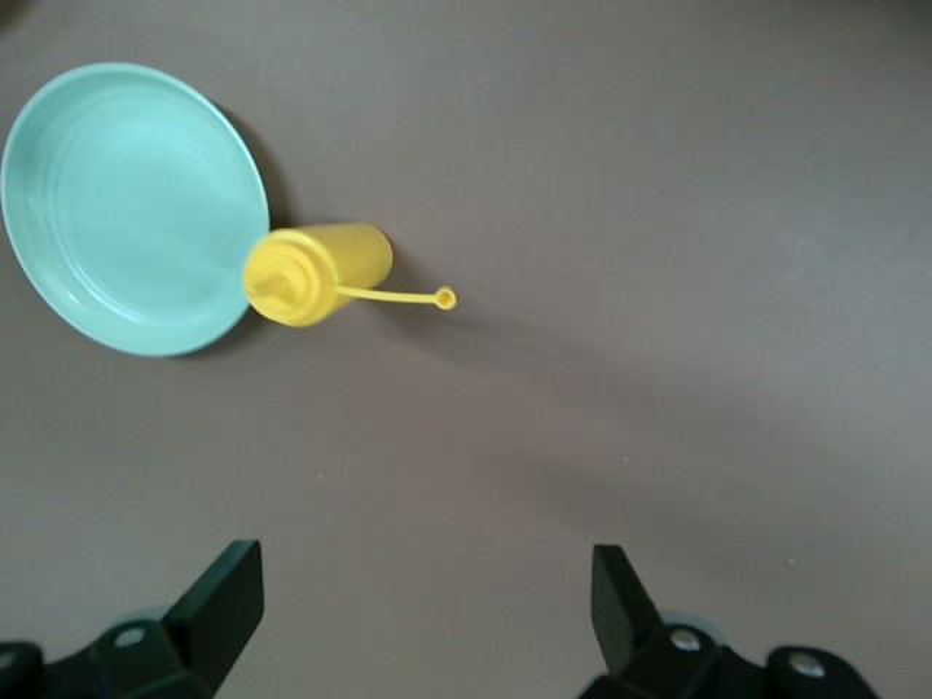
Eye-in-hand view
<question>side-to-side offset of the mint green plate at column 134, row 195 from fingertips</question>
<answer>Left by 232 millimeters.</answer>
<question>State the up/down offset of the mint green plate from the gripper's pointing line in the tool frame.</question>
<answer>Up by 145 millimeters.</answer>
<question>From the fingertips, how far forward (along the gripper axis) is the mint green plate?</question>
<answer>267 millimeters.</answer>
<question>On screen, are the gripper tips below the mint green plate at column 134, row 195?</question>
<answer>Yes.</answer>
